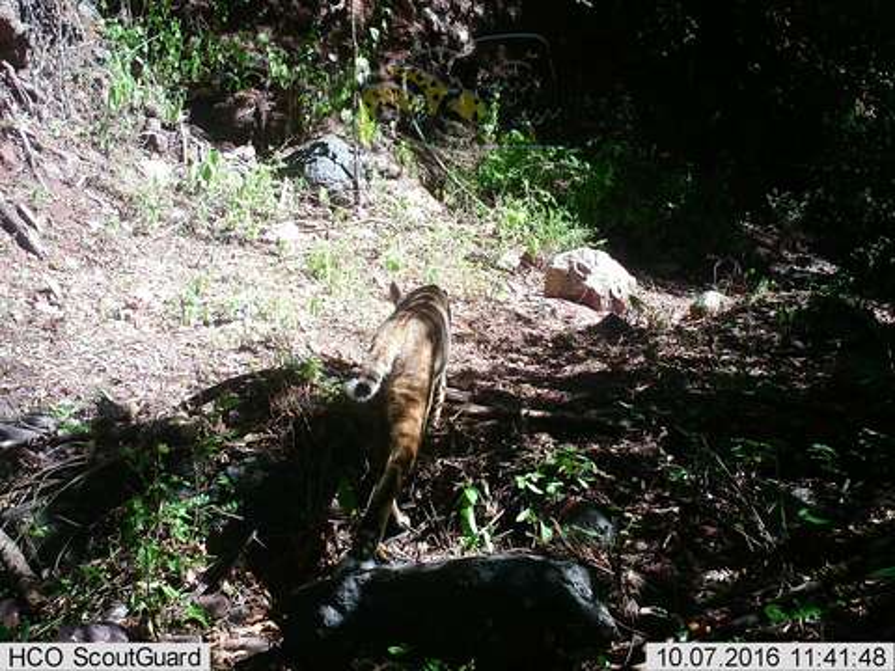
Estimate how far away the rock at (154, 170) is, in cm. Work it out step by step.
Endpoints: (140, 169), (172, 169)
Actual size ≈ 28.2 cm
Apparent size = 172 - 140 = 32 px
Focal length ≈ 840 px
Depth = focal length × actual size / apparent size = 840 × 28.2 / 32 = 740.2 cm
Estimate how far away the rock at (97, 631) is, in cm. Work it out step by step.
Endpoints: (58, 633), (128, 633)
Actual size ≈ 28.1 cm
Apparent size = 128 - 58 = 70 px
Depth = focal length × actual size / apparent size = 840 × 28.1 / 70 = 337.2 cm
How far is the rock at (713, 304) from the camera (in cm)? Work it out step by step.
Endpoints: (690, 305), (731, 304)
Actual size ≈ 35.4 cm
Apparent size = √((731 - 690)² + (305 - 304)²) = 41 px
Depth = focal length × actual size / apparent size = 840 × 35.4 / 41 = 725.3 cm
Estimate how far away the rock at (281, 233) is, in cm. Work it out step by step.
Endpoints: (261, 235), (301, 234)
Actual size ≈ 34.3 cm
Apparent size = √((301 - 261)² + (235 - 234)²) = 40 px
Depth = focal length × actual size / apparent size = 840 × 34.3 / 40 = 720.3 cm
